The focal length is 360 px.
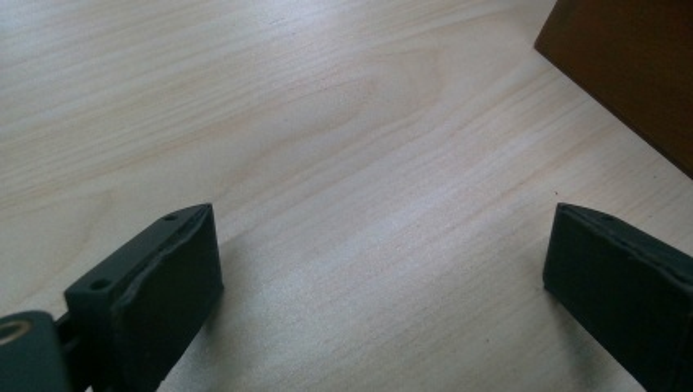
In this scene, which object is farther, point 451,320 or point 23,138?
point 23,138

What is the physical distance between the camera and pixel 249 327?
9.5cm

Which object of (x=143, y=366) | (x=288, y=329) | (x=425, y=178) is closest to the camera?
(x=143, y=366)

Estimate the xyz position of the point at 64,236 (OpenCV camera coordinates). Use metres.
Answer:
(-0.086, 0.012, 0.107)

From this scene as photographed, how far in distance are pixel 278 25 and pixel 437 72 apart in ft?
0.23

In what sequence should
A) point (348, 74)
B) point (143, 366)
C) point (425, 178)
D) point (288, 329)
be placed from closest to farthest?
point (143, 366) → point (288, 329) → point (425, 178) → point (348, 74)

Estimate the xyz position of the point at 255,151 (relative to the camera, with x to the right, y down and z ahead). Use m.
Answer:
(-0.031, -0.015, 0.121)

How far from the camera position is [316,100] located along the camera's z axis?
0.430ft

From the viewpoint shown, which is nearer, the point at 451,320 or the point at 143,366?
the point at 143,366

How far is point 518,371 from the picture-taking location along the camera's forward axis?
0.296 feet

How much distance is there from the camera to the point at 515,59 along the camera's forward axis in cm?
14.0

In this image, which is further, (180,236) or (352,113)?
(352,113)

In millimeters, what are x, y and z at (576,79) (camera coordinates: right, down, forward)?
(87, -44, 133)

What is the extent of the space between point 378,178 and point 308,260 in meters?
0.04

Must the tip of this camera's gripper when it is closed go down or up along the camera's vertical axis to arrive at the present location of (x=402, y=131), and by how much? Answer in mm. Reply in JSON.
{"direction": "up", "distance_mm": 30}

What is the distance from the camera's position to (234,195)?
11.3 centimetres

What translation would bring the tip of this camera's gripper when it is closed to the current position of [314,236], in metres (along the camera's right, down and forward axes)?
(-0.019, 0.005, -0.006)

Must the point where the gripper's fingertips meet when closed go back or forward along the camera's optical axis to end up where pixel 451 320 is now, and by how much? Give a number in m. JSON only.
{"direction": "back", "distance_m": 0.018}

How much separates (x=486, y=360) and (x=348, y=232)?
1.97 inches

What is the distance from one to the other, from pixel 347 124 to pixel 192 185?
5.6cm

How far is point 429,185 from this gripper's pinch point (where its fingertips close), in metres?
0.02

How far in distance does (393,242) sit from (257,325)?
1.76 inches

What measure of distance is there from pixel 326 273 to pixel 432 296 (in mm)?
30

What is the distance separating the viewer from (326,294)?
0.10 m

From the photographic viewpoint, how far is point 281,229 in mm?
108

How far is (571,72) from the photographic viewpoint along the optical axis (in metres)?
0.13

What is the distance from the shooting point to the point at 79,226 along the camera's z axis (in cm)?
10.8
